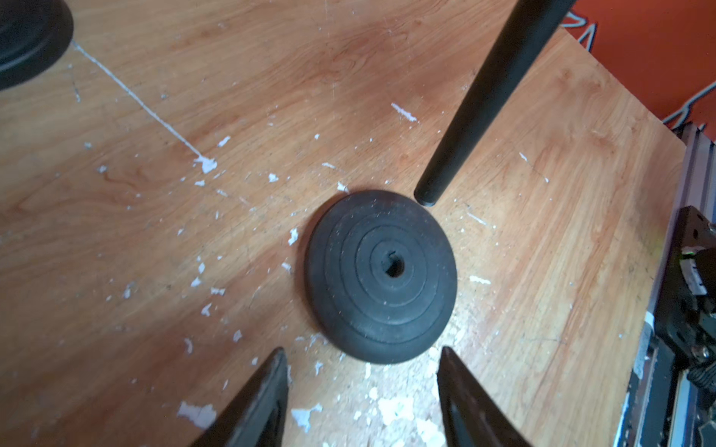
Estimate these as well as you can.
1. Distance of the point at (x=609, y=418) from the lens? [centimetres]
I'd say 20.0 centimetres.
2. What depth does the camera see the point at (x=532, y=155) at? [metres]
Depth: 0.275 metres.
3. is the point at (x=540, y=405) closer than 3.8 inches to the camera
no
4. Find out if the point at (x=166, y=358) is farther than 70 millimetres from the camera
yes
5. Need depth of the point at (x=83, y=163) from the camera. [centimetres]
I'd say 15.9 centimetres.
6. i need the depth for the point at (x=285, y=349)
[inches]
6.2 inches.
